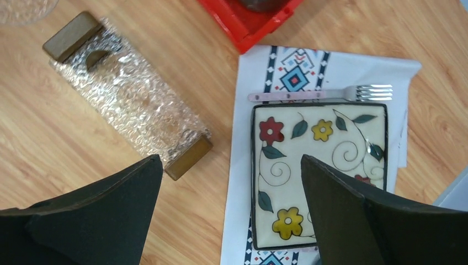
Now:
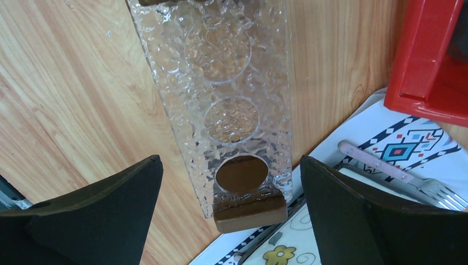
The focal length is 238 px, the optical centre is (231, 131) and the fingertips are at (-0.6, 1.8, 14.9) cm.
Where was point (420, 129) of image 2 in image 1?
[287, 56]
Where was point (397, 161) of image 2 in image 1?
[303, 87]
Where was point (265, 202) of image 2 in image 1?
[197, 147]
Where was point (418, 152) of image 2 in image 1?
[307, 72]
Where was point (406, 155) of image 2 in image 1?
[303, 79]
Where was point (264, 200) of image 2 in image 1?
[195, 146]
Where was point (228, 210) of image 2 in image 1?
[177, 161]
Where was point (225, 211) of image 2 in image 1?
[176, 163]
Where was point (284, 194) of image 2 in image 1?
[206, 134]
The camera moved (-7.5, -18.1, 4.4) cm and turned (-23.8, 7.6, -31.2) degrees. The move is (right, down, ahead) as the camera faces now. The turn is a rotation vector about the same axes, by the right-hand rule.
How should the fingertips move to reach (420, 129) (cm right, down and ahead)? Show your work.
In image 1: (287, 56)
Lens distortion: small
Corrected for the turn = (287, 56) rotated by (23.8, -7.6, 31.2) degrees = (329, -22)
Disparity in y = -22 - 129 = -151 px
Pixels from centre = -22 - 131 = -153 px
Depth = (focal length · move down - pixels from centre · move ahead) / disparity = (238 · (-18.1) - (-153) · 4.4) / (-151) = (-4307.8 - (-673.2)) / (-151) = -3634.6 / (-151) = 24.1 cm
Right of the camera ≈ 19.4 cm
Down from the camera ≈ -0.2 cm
Offset = (right, down, depth) - fingertips = (19.4, -0.2, 24.1) - (-0.6, 1.8, 14.9) = (20.0, -2.0, 9.2) cm
If I closed now, would that point be between the fingertips? no
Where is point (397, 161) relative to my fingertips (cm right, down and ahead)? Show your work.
In image 1: (303, 87)
Lens distortion: small
Corrected for the turn = (303, 87) rotated by (23.8, -7.6, 31.2) degrees = (320, 23)
Disparity in y = 23 - 161 = -138 px
Pixels from centre = 23 - 131 = -108 px
Depth = (focal length · move down - pixels from centre · move ahead) / disparity = (238 · (-18.1) - (-108) · 4.4) / (-138) = (-4307.8 - (-475.2)) / (-138) = -3832.6 / (-138) = 27.8 cm
Right of the camera ≈ 19.6 cm
Down from the camera ≈ 3.6 cm
Offset = (right, down, depth) - fingertips = (19.6, 3.6, 27.8) - (-0.6, 1.8, 14.9) = (20.2, 1.8, 12.9) cm
If I closed now, would that point be between the fingertips? no
